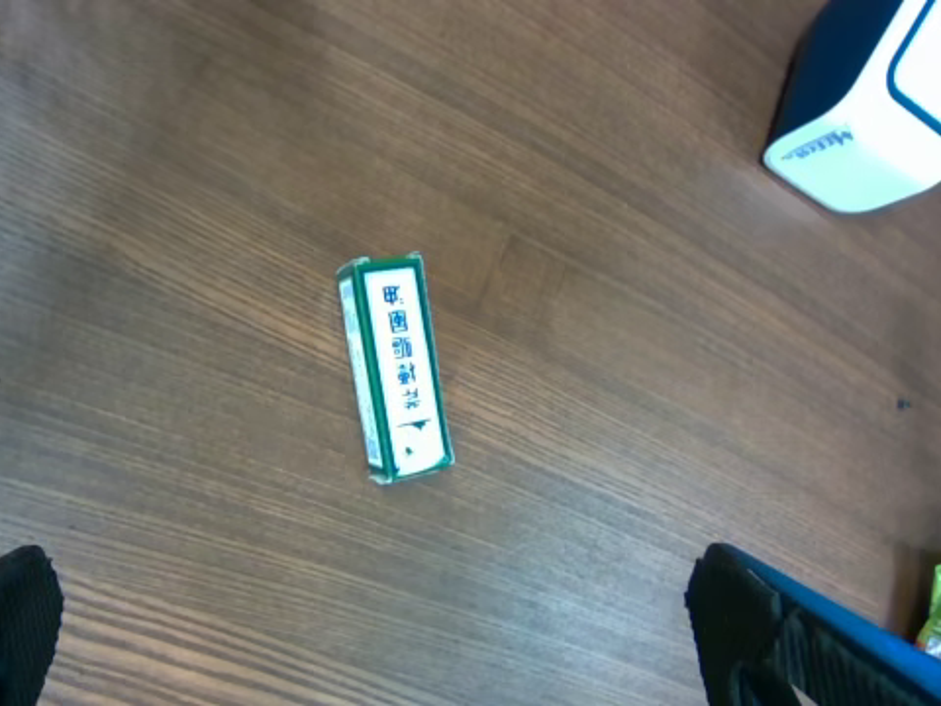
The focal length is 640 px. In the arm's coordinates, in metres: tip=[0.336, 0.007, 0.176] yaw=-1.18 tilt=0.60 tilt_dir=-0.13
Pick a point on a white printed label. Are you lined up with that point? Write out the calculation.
White printed label: pixel (400, 326)
Where the gripper would land if it went straight down: (233, 455)
Offset right in the image ≈ 0.066 m
Offset up in the image ≈ 0.056 m
Image right, in the arm's axes = (cos(yaw), sin(yaw)) = (cos(-1.18), sin(-1.18)) = (0.381, -0.925)
Image up, in the arm's axes = (-sin(yaw), cos(yaw)) = (0.925, 0.381)
Move = offset right * image right + offset up * image up = 0.066 * (0.381, -0.925) + 0.056 * (0.925, 0.381) = (0.077, -0.040) m
New position = tip + move = (0.336, 0.007) + (0.077, -0.040) = (0.413, -0.033) m
Length of the move = sqrt(0.077^2 + (-0.040)^2) = 0.087 m
Lined up (within 0.02 m)? 0.087 >= 0.02, so no
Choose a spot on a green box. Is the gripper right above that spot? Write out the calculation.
Green box: pixel (383, 291)
Where the gripper would land if it went straight down: (233, 455)
Offset right in the image ≈ 0.058 m
Offset up in the image ≈ 0.070 m
Image right, in the arm's axes = (cos(yaw), sin(yaw)) = (cos(-1.18), sin(-1.18)) = (0.381, -0.925)
Image up, in the arm's axes = (-sin(yaw), cos(yaw)) = (0.925, 0.381)
Move = offset right * image right + offset up * image up = 0.058 * (0.381, -0.925) + 0.070 * (0.925, 0.381) = (0.087, -0.027) m
New position = tip + move = (0.336, 0.007) + (0.087, -0.027) = (0.423, -0.020) m
Length of the move = sqrt(0.087^2 + (-0.027)^2) = 0.091 m
Lined up (within 0.02 m)? 0.091 >= 0.02, so no
